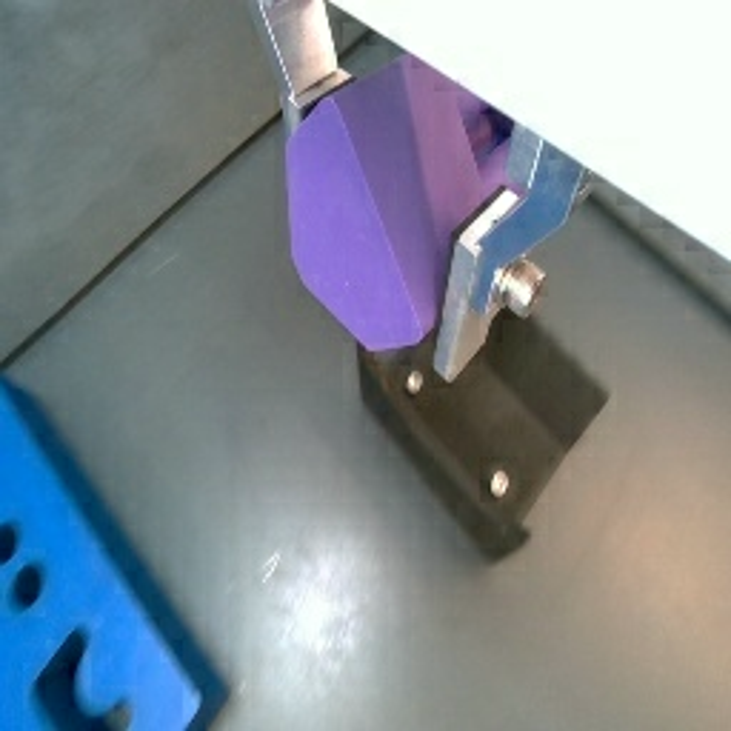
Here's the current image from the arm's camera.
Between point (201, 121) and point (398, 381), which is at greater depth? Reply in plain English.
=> Point (201, 121).
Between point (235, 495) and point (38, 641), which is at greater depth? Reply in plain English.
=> Point (235, 495).
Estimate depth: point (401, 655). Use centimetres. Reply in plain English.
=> It's about 27.2 cm away.
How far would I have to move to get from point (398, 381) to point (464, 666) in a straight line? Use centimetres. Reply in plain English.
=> The distance is about 14.2 cm.
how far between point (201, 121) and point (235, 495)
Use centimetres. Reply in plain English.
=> About 23.8 cm.
